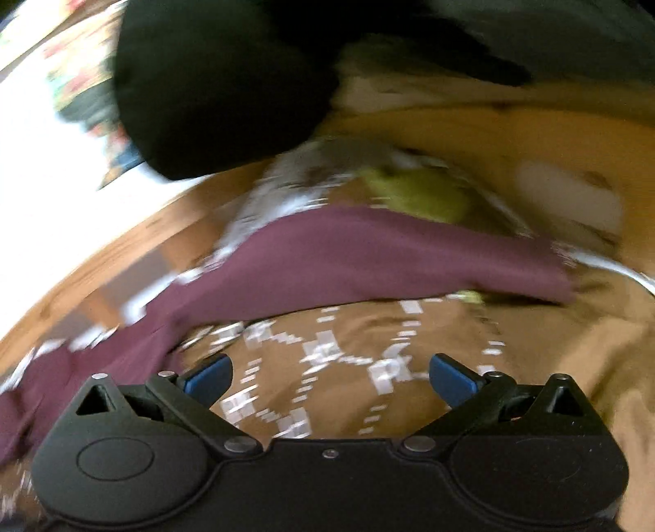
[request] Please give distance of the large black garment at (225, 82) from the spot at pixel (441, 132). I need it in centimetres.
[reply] 26 cm
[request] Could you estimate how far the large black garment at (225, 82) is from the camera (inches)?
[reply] 7 in
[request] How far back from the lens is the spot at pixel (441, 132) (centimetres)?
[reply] 33 cm
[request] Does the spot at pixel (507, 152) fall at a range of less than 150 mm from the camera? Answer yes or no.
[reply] No
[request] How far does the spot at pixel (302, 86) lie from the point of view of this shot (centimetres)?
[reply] 19 cm
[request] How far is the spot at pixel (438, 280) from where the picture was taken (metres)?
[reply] 0.26 m
